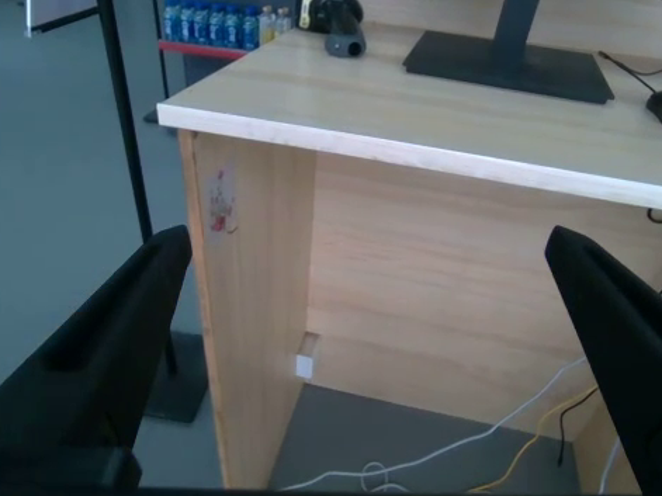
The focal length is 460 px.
Operator: Depth reading at the point at 356,110?
a: 0.735 m
b: 1.325 m
c: 0.408 m
Robot: c
Operator: Does the point at 332,330 appear deeper in the image than the point at 232,139?
a: Yes
b: No
Robot: a
Operator: the camera and the point at 477,387 less than 0.52 m apart?
a: No
b: Yes
Robot: a
Operator: Out of the point at 255,23 and the point at 359,408, which is closer in?
a: the point at 359,408
b: the point at 255,23
Robot: a
Operator: From the viewpoint of this shot, is the point at 297,444 under 2.3 m away?
a: No
b: Yes
Robot: b
